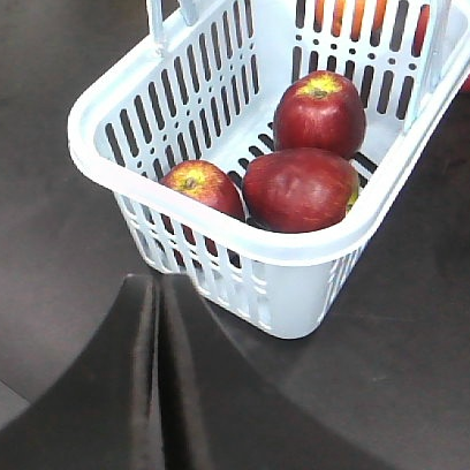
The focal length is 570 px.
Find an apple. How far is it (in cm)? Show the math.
Location: (320, 113)
Edges: (277, 106), (365, 118)
Apparent span = sqrt((365 - 277)^2 + (118 - 106)^2) = 89 px
Actual span: about 6.4 cm
Depth = focal length * actual span / apparent span = 570 * 6.4 / 89 = 41.0 cm
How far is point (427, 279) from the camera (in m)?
0.407
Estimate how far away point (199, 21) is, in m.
0.423
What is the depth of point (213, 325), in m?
0.095
